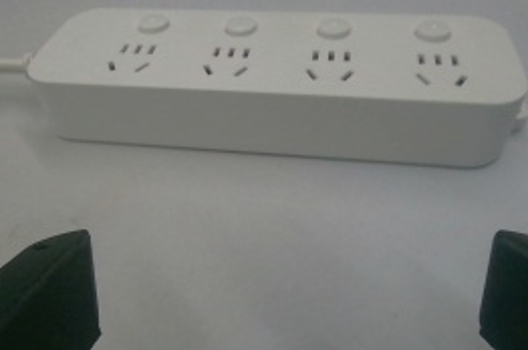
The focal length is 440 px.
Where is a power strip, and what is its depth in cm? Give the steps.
Location: (371, 87)
Edges: (32, 82), (524, 92)
Size in pixels = √((524 − 32)² + (92 − 82)²) = 492 px
Actual size ≈ 19.2 cm
Depth = focal length × actual size / size in pixels = 440 × 19.2 / 492 = 17.2 cm
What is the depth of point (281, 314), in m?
0.14
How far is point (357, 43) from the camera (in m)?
0.19
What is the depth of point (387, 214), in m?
0.17
